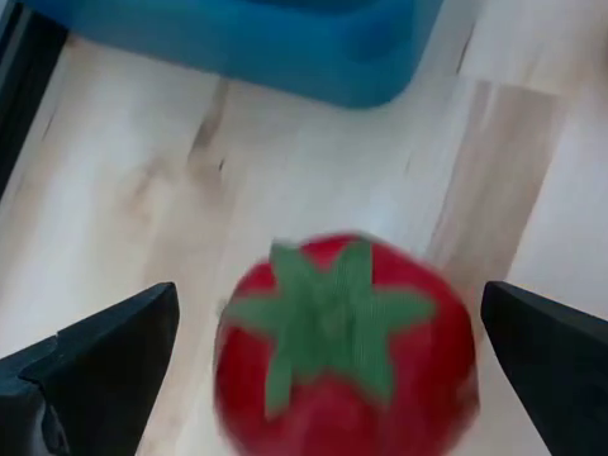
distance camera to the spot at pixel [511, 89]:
14.3cm
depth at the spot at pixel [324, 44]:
10.6cm
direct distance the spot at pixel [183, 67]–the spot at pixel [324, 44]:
9.9cm
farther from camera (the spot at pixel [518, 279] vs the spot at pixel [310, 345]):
the spot at pixel [518, 279]
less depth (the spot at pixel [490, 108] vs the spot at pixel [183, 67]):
the spot at pixel [490, 108]
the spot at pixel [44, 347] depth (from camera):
6.9cm
